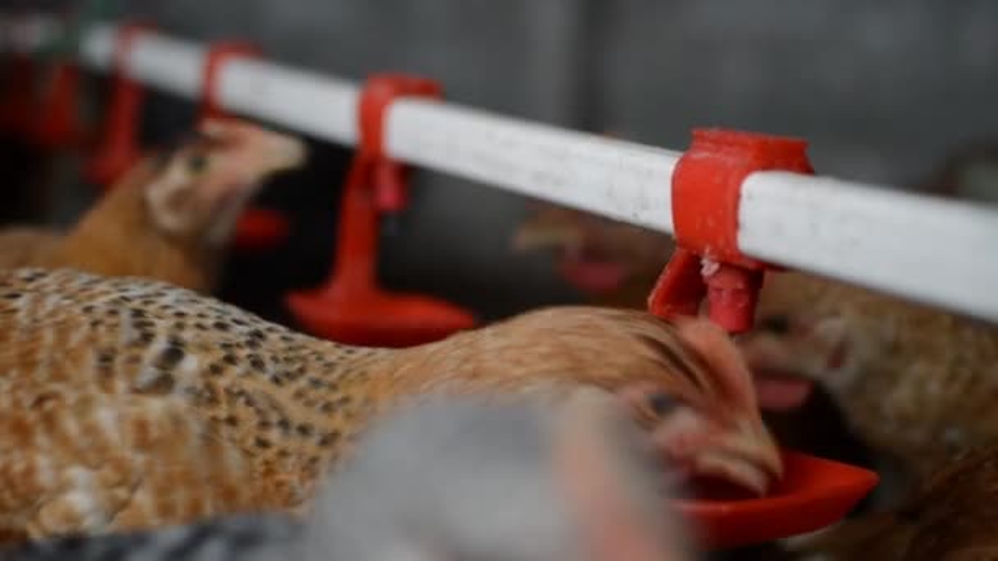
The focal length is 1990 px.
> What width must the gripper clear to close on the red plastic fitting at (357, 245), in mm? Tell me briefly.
The red plastic fitting at (357, 245) is roughly 62 mm across.
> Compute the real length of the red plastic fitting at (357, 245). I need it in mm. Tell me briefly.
Judging from the image, the red plastic fitting at (357, 245) is about 110 mm long.
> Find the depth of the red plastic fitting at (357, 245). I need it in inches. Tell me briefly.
In this image, the depth of the red plastic fitting at (357, 245) is roughly 32.9 in.
